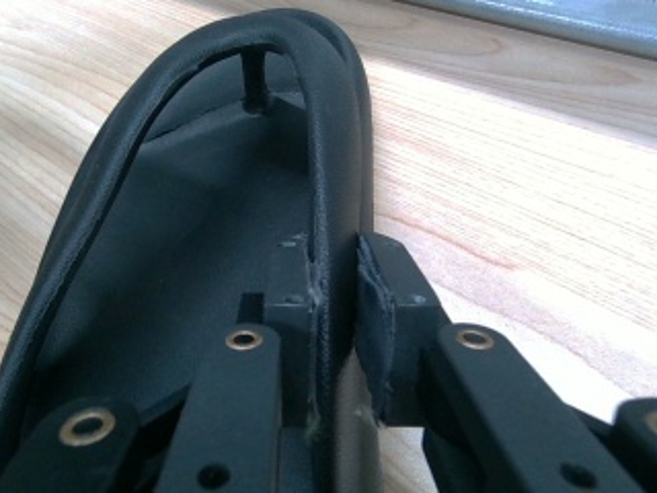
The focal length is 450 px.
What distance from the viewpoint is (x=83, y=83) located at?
0.231 meters

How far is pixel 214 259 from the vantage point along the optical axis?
15.5 centimetres

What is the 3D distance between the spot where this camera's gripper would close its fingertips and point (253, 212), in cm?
6.1

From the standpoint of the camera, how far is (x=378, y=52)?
20.6 centimetres

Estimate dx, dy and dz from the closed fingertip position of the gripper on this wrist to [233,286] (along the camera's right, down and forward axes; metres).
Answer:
(-0.032, 0.007, 0.033)

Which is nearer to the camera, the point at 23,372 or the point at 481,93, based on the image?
the point at 23,372

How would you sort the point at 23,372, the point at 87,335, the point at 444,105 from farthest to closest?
the point at 444,105
the point at 87,335
the point at 23,372

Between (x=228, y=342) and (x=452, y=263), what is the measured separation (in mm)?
98

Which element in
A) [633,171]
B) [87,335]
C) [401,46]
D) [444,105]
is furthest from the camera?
[401,46]

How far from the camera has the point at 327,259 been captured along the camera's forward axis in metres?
0.088

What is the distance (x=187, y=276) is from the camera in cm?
15.1

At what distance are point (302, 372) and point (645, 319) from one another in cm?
10.9

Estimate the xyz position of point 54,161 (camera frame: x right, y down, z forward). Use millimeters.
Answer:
(-131, -41, 203)

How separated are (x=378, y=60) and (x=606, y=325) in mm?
139

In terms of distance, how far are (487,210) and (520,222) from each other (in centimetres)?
1.1

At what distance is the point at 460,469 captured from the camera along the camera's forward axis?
0.202 ft

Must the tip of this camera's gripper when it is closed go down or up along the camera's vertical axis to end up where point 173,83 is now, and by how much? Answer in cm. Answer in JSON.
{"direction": "up", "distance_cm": 5.5}

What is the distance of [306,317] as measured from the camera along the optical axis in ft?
0.243

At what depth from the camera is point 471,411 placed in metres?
0.058

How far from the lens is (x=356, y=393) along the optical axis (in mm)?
87

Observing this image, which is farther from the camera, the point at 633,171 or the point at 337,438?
the point at 633,171

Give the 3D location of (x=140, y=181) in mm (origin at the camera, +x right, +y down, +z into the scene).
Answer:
(-76, -26, 175)

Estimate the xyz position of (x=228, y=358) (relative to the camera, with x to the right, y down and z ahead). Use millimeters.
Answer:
(-14, 16, 63)

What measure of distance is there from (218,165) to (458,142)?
0.093 meters

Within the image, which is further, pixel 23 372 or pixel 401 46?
pixel 401 46

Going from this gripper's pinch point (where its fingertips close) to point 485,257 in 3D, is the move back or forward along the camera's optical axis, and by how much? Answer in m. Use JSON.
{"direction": "forward", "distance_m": 0.035}
